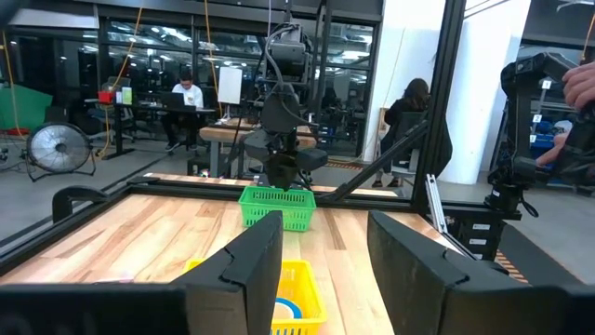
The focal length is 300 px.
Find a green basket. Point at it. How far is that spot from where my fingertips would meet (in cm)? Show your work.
Where the fingertips would meet: pixel (327, 223), depth ≈ 11.0 cm
Green basket: pixel (294, 198), depth ≈ 69.0 cm
Ahead = object depth - fingertip depth = 69.0 - 11.0 = 58.0 cm
Right of the fingertips ≈ -2.3 cm
Down from the fingertips ≈ 4.5 cm
Total distance = √(ahead² + right² + down²) = √(58.0² + (-2.3)² + 4.5²) = 58.2 cm
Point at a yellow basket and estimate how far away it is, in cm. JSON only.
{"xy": [298, 288], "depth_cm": 38.7}
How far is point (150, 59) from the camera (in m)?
4.526
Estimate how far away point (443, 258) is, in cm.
6.9
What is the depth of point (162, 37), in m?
4.519
